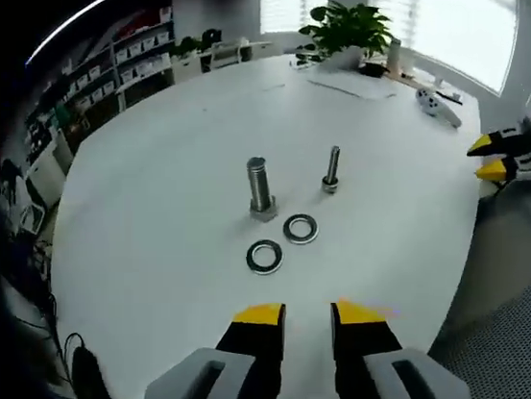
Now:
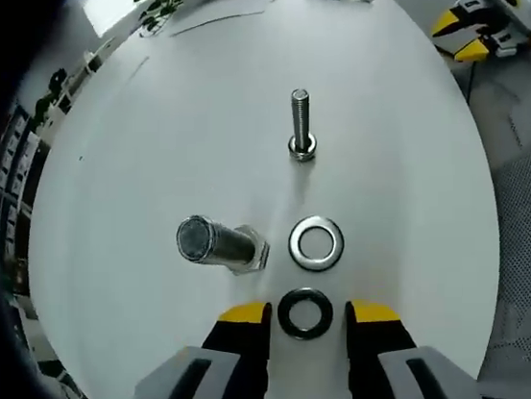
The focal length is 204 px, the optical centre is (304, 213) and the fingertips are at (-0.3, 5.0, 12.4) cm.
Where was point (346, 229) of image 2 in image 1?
[324, 233]
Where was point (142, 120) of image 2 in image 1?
[258, 121]
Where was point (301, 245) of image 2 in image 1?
[294, 225]
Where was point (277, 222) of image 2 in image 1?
[291, 208]
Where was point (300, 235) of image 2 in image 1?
[296, 219]
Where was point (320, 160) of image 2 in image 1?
[336, 197]
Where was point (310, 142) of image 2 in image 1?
[336, 182]
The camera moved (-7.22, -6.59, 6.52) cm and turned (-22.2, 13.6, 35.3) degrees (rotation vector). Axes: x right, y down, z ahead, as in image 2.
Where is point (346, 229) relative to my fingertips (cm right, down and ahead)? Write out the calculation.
Same point in image 1: (324, 233)
Lens distortion: small
With the camera's turn undone = (324, 233) rotated by (22.2, -13.6, -35.3) degrees = (261, 156)
Disparity in x = 261 - 346 = -85 px
Pixels from centre = 261 - 304 = -43 px
Depth = (focal length × move right - pixels from centre × move ahead) / disparity = (204 × (-7.22) - (-43) × 6.52) / (-85) = (-1472.88 - (-280.36)) / (-85) = -1192.52 / (-85) = 14.0 cm
Right of the camera = (x - centre x) × depth / focal length = (346 - 304) × 14.0 / 204 = 2.9 cm
Down from the camera = (y - centre y) × depth / focal length = (229 - 213) × 14.0 / 204 = 1.1 cm
From the fingertips = (right, down, depth) - fingertips = (2.9, 1.1, 14.0) - (-0.3, 5.0, 12.4) = (3.2, -3.9, 1.6) cm
Would the fingertips close on that exact spot? no
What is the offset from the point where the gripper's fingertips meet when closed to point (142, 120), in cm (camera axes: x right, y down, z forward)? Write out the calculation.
Same point in image 1: (258, 121)
Lens distortion: too large to triangulate
Depth ≈ 17.4 cm
Right of the camera ≈ -20.3 cm
Down from the camera ≈ -11.7 cm
From the fingertips = (right, down, depth) - fingertips = (-20.3, -11.7, 17.4) - (-0.3, 5.0, 12.4) = (-20.0, -16.7, 5.0) cm
Would the fingertips close on that exact spot? no
